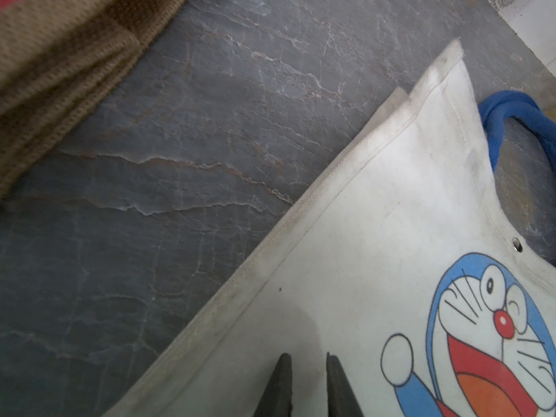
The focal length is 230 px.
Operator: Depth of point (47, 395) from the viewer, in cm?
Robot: ~8.4 cm
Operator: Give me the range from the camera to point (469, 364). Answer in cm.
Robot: ~11.6 cm
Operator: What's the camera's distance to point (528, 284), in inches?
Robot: ~5.6 in
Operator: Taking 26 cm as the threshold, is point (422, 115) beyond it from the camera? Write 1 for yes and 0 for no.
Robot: 0
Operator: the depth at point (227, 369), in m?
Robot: ~0.093 m
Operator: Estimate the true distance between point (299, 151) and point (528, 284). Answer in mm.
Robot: ~178 mm
